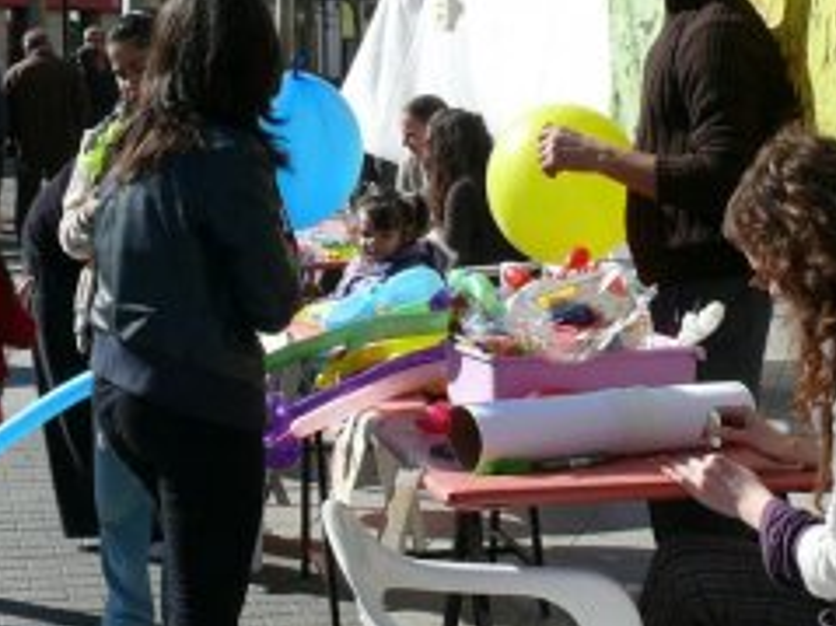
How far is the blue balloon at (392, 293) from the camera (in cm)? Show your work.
Edges: (320, 320), (445, 280)
Actual size ≈ 33.0 cm
Size in the image = √((445 − 320)² + (320 − 280)²) = 131 px
Focal length ≈ 2040 px
Distance = focal length × actual size / size in the image = 2040 × 33.0 / 131 = 513.9 cm
